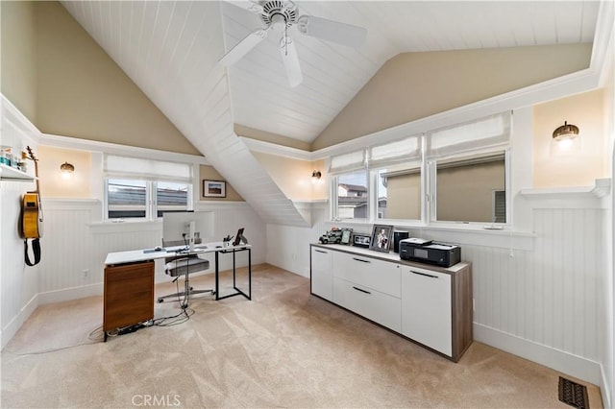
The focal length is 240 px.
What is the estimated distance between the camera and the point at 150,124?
402 centimetres

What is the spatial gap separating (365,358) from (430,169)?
6.97 feet

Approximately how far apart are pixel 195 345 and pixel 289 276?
92.0 inches

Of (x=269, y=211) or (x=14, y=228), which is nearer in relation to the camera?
(x=14, y=228)

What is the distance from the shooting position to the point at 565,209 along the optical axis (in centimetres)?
188

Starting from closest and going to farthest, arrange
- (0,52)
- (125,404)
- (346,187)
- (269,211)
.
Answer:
(125,404) < (0,52) < (346,187) < (269,211)

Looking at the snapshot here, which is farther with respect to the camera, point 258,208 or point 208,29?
point 258,208

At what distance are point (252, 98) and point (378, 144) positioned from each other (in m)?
1.80

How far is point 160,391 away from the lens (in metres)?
1.71

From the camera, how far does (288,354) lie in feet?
6.97

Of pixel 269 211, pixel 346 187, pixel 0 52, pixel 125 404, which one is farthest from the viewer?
pixel 269 211

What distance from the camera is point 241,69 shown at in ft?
8.96

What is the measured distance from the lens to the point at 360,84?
11.1ft

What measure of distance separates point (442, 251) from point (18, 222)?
4.37 metres

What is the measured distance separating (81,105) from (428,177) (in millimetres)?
4891

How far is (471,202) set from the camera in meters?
2.61

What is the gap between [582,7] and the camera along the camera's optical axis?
1.53 meters

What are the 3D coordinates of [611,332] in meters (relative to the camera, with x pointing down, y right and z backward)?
(0.78, 1.84, -1.44)

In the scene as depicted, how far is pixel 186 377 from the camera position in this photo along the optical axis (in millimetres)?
1842

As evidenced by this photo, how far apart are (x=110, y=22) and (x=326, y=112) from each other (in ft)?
9.83

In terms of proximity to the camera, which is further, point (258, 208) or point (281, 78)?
point (258, 208)

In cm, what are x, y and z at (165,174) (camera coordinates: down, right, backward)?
(-53, -249, -418)

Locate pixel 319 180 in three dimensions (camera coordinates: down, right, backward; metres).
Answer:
(-0.44, 0.21, -4.23)
